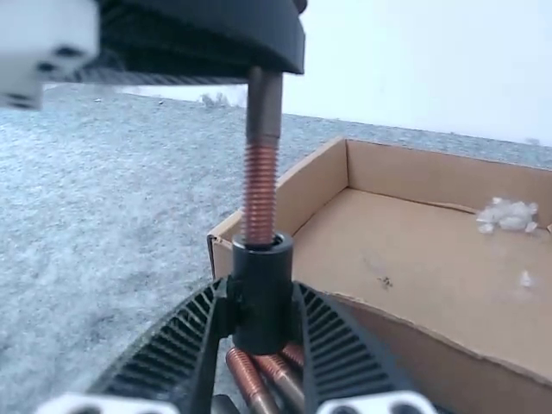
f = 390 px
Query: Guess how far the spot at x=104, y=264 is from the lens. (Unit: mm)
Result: 235
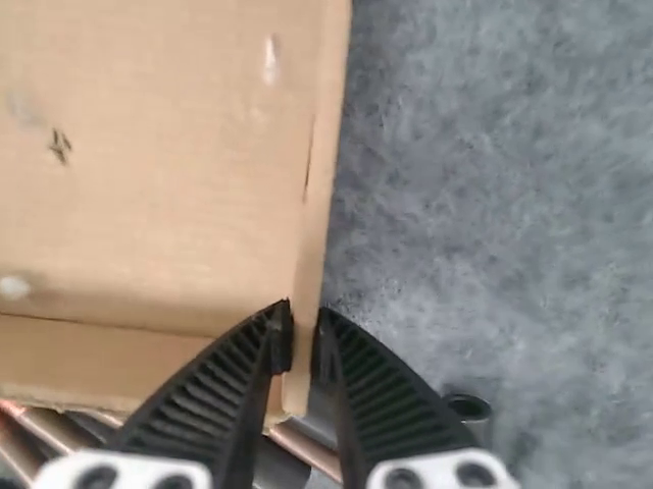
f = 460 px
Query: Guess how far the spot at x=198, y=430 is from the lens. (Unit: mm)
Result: 84
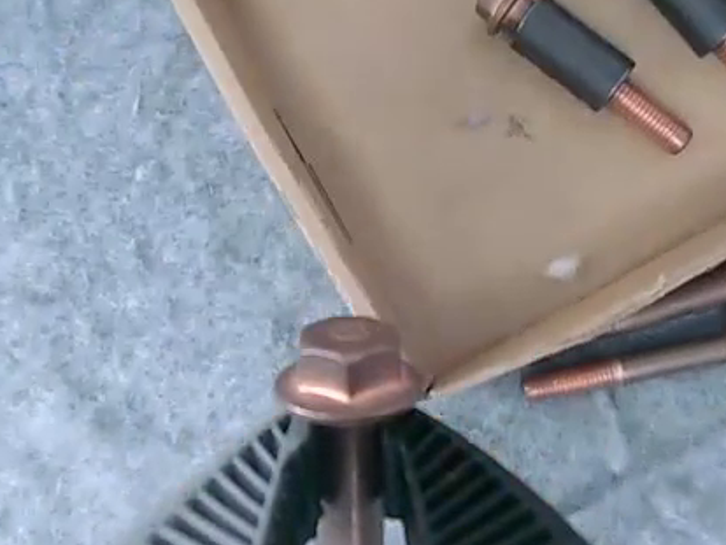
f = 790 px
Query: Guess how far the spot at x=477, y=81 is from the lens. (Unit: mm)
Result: 252
